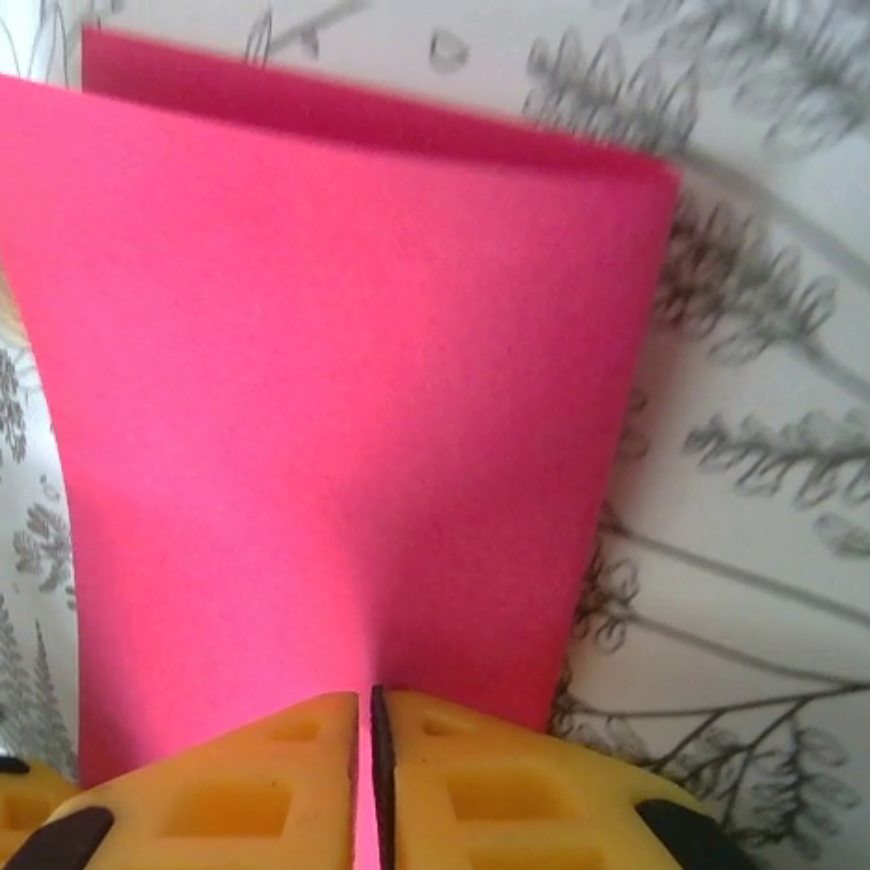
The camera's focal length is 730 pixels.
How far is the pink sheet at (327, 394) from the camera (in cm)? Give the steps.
Real size ≈ 7.7 cm
Endpoints: (287, 73), (366, 708)
Apparent size = √((366 − 287)² + (708 − 73)²) = 640 px
Depth = focal length × real size / apparent size = 730 × 7.7 / 640 = 8.8 cm
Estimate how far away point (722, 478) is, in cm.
6.0
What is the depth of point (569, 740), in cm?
7.6
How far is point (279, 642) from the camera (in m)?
0.10
